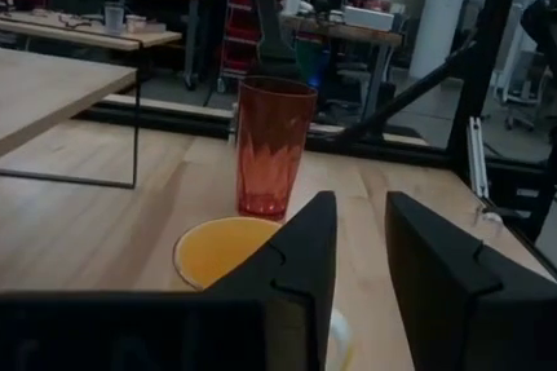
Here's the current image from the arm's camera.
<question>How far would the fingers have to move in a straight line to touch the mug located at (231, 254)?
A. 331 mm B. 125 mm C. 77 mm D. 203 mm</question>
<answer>D</answer>
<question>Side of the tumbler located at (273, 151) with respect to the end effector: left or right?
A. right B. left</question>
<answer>B</answer>
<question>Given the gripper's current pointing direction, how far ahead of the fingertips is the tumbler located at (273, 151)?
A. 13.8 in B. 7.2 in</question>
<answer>A</answer>
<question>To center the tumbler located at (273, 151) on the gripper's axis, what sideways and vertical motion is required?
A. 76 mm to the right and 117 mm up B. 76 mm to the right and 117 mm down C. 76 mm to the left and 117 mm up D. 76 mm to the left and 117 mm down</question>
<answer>D</answer>
